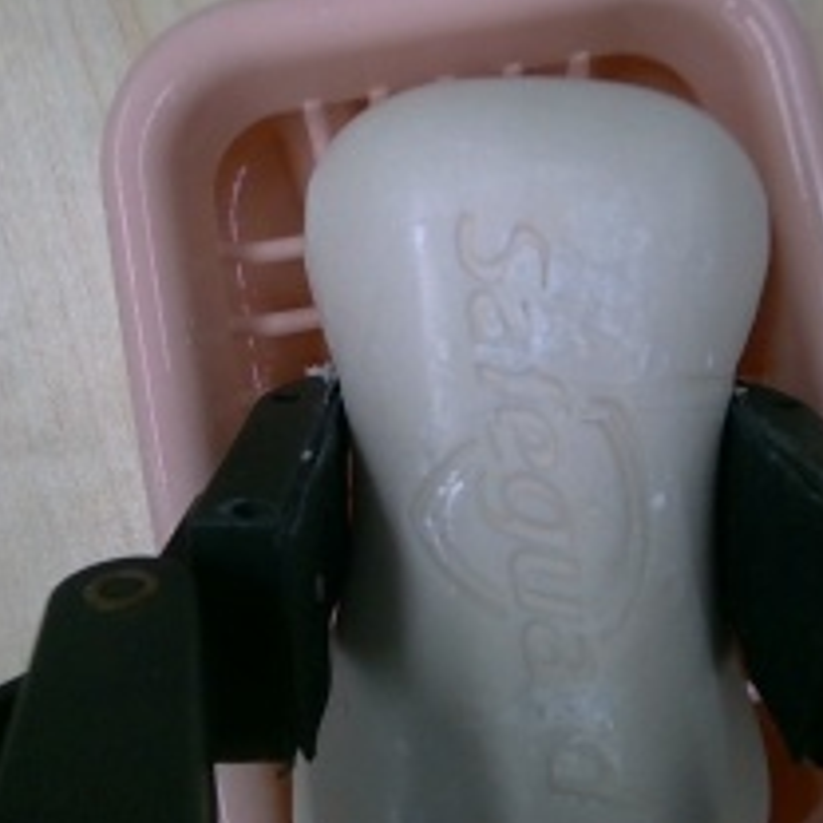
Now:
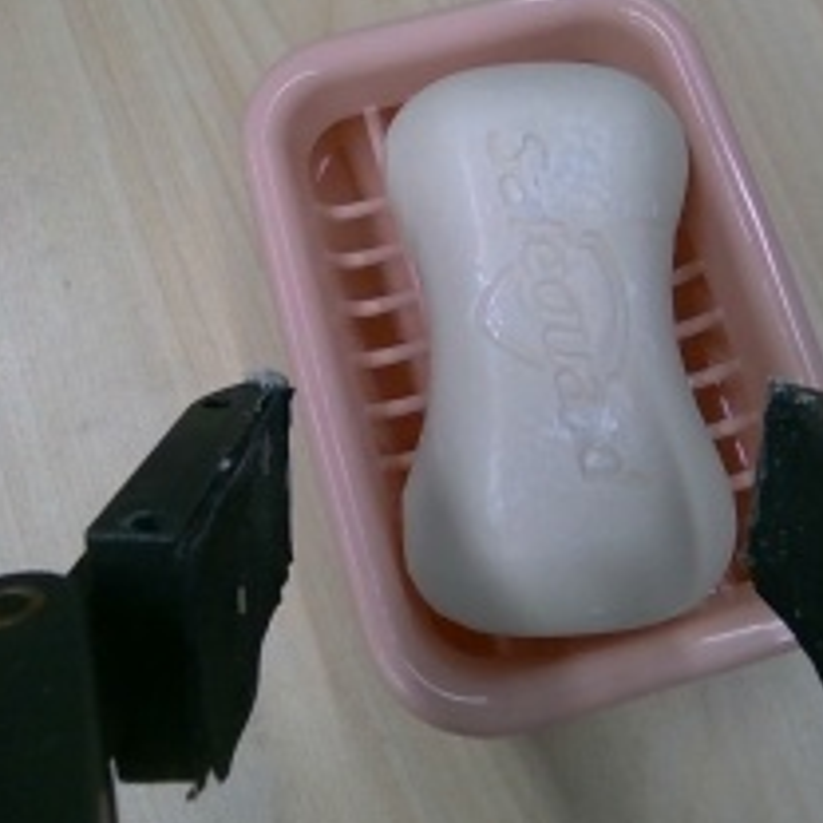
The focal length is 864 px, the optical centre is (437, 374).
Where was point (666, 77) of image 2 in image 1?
[755, 106]
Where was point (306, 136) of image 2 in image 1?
[211, 145]
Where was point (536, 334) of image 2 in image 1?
[500, 557]
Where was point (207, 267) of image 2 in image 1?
[87, 288]
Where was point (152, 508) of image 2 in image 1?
on the gripper
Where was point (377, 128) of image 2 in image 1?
[323, 134]
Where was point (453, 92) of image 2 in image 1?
[415, 130]
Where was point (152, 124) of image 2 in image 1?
[23, 73]
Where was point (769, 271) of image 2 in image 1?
out of view
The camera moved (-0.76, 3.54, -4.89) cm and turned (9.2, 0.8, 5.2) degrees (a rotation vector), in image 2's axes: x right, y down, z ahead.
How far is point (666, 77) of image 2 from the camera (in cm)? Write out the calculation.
In image 1: (755, 106)
Lens distortion: small
Without the rotation = (755, 106) rotated by (-9.2, -0.8, -5.2) degrees = (711, 227)
Parallax in y = 227 − 77 = 150 px
Pixels from centre = 227 − 374 = -147 px
Depth = (focal length × move down − pixels from centre × move ahead) / parallax = (864 × 3.54 − (-147) × (-4.89)) / 150 = (3058.56 − 718.83) / 150 = 2339.73 / 150 = 15.6 cm
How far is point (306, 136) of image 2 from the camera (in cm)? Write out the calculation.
In image 1: (211, 145)
Lens distortion: small
Without the rotation = (211, 145) rotated by (-9.2, -0.8, -5.2) degrees = (191, 309)
Parallax in y = 309 − 136 = 173 px
Pixels from centre = 309 − 374 = -65 px
Depth = (focal length × move down − pixels from centre × move ahead) / parallax = (864 × 3.54 − (-65) × (-4.89)) / 173 = (3058.56 − 317.85) / 173 = 2740.71 / 173 = 15.8 cm
